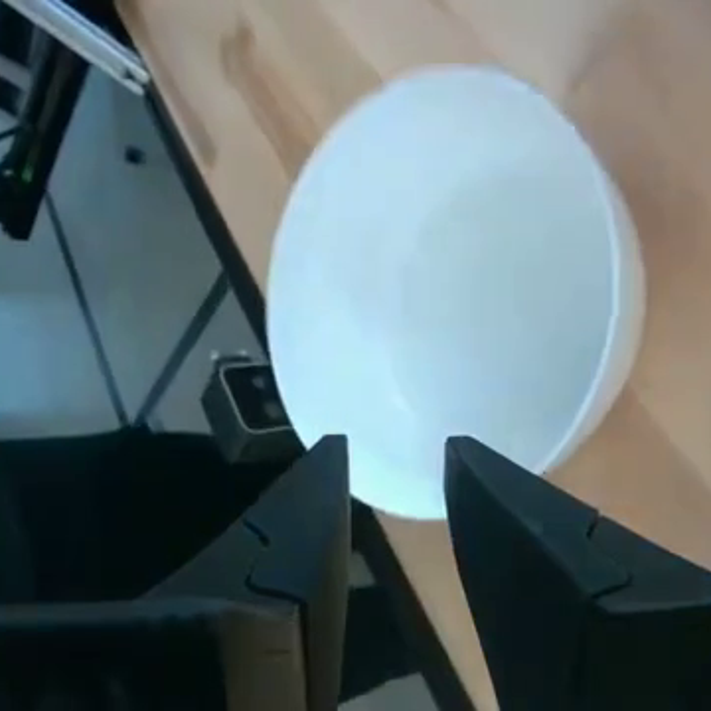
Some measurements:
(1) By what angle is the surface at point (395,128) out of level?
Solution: 64 deg
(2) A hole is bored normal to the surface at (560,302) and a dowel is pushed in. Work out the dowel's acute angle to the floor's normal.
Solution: 3 deg
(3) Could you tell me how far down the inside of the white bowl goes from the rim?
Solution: 56 mm
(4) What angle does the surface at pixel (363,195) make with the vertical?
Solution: 23 deg
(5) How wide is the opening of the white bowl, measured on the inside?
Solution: 147 mm
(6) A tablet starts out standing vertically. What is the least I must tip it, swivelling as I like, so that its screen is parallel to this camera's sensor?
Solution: 44 deg
